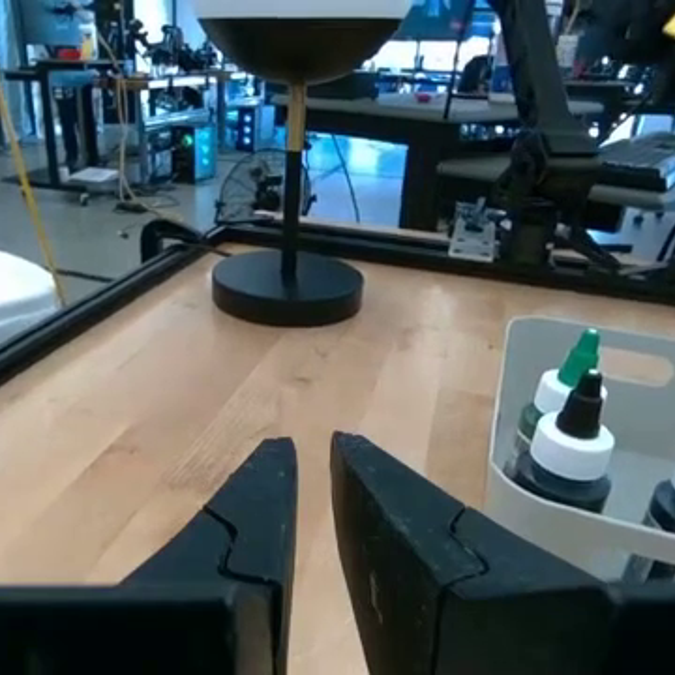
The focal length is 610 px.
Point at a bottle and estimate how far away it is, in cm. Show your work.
Pixel: (561, 467)
Edge pixels: (554, 501), (597, 373)
Span in pixels = √((597 − 554)² + (501 − 373)²) = 135 px
Physical span ≈ 5.2 cm
Distance = focal length × physical span ÷ span in pixels = 610 × 5.2 ÷ 135 = 23.5 cm
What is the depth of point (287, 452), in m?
0.097
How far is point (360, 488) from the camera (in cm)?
8.6
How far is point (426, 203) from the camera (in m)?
1.106
